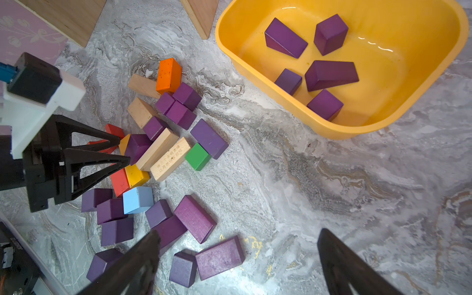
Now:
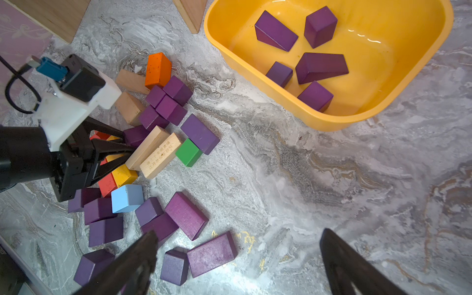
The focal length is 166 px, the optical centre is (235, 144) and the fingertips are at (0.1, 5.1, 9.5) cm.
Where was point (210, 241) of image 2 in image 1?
[218, 244]
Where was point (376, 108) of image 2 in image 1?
[388, 119]
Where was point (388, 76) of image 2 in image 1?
[400, 85]
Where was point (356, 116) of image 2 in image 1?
[366, 127]
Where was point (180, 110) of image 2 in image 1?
[190, 115]
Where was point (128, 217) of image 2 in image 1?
[138, 218]
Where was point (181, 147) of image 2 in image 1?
[190, 151]
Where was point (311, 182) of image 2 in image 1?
[319, 189]
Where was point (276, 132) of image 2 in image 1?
[285, 138]
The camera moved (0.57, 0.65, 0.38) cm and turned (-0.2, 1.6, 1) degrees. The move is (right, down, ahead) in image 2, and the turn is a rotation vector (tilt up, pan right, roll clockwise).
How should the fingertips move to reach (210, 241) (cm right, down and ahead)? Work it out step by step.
Same point in image 1: (218, 244)
Lens distortion: small
Without the rotation = (218, 244) rotated by (0.2, -1.6, -1) degrees = (215, 244)
Parallax in x = 215 − 210 = 5 px, too small to triangulate
Estimated depth ≈ 20.9 cm
Right of the camera ≈ -3.2 cm
Down from the camera ≈ 11.3 cm
From the fingertips = (right, down, depth) − fingertips = (-3.2, 11.3, 20.9) − (0.1, 5.1, 9.5) = (-3.3, 6.2, 11.4) cm
Between the fingers? no
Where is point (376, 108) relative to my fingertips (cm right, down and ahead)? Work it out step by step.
Same point in image 1: (388, 119)
Lens distortion: small
Without the rotation = (388, 119) rotated by (0.2, -1.6, -1) degrees = (379, 116)
Parallax in y = 116 − 108 = 8 px, too small to triangulate
Estimated depth ≈ 14.5 cm
Right of the camera = (x − centre x) × depth / focal length = (376 − 235) × 14.5 / 166 = 12.3 cm
Down from the camera = (y − centre y) × depth / focal length = (108 − 144) × 14.5 / 166 = -3.1 cm
From the fingertips = (right, down, depth) − fingertips = (12.3, -3.1, 14.5) − (0.1, 5.1, 9.5) = (12.2, -8.2, 5.0) cm
Between the fingers? no
